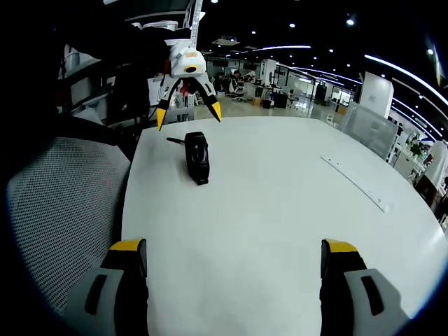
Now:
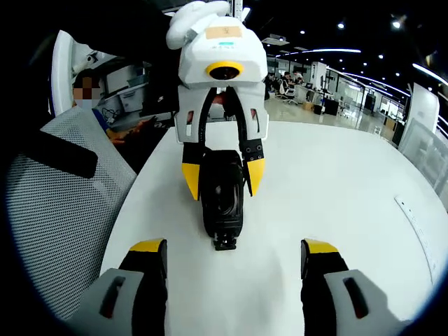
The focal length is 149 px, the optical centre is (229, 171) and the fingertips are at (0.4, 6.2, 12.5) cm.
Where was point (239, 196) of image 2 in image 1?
[205, 153]
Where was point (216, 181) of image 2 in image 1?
[195, 142]
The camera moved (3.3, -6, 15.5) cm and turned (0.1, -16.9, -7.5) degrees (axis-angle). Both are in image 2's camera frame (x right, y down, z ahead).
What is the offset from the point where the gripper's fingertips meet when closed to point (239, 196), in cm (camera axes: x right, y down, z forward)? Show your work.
Same point in image 1: (205, 153)
Lens distortion: small
With the camera's turn undone = (205, 153) rotated by (-0.1, 16.9, 7.5) degrees = (252, 153)
Disparity in y = 153 - 196 = -43 px
Pixels from centre = 153 - 171 = -18 px
Depth = (focal length * move down - pixels from centre * move ahead) / disparity = (149 * (-6) - (-18) * 15.5) / (-43) = (-894 - (-279)) / (-43) = -615 / (-43) = 14.3 cm
Right of the camera = (x - centre x) * depth / focal length = (239 - 229) * 14.3 / 149 = 1.0 cm
Down from the camera = (y - centre y) * depth / focal length = (196 - 171) * 14.3 / 149 = 2.4 cm
Offset = (right, down, depth) - fingertips = (1.0, 2.4, 14.3) - (0.4, 6.2, 12.5) = (0.6, -3.8, 1.8) cm
Between the fingers? no
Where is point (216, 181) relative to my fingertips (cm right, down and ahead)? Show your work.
Same point in image 1: (195, 142)
Lens distortion: too large to triangulate
Estimated depth ~ 14.0 cm
Right of the camera = (x - centre x) * depth / focal length = (216 - 229) * 14.0 / 149 = -1.2 cm
Down from the camera = (y - centre y) * depth / focal length = (181 - 171) * 14.0 / 149 = 0.9 cm
Offset = (right, down, depth) - fingertips = (-1.2, 0.9, 14.0) - (0.4, 6.2, 12.5) = (-1.6, -5.3, 1.5) cm
Between the fingers? no
